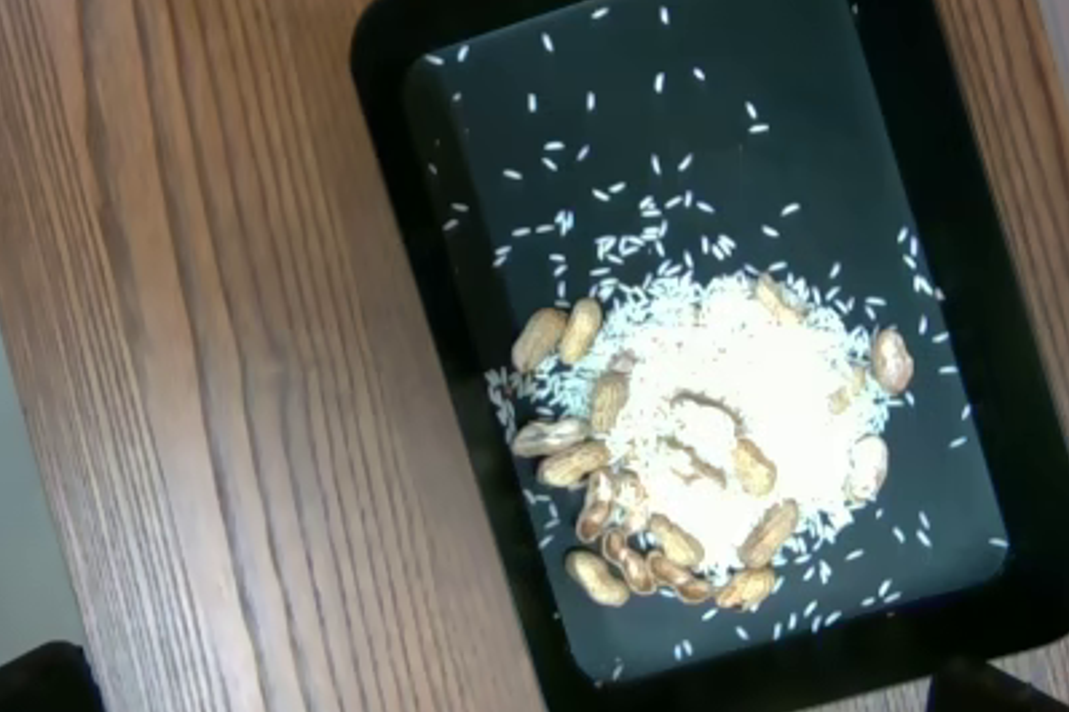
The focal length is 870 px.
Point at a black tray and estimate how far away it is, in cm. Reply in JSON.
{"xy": [807, 25], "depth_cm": 31.7}
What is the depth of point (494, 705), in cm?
33.4
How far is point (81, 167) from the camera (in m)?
0.338
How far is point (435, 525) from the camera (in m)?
0.334
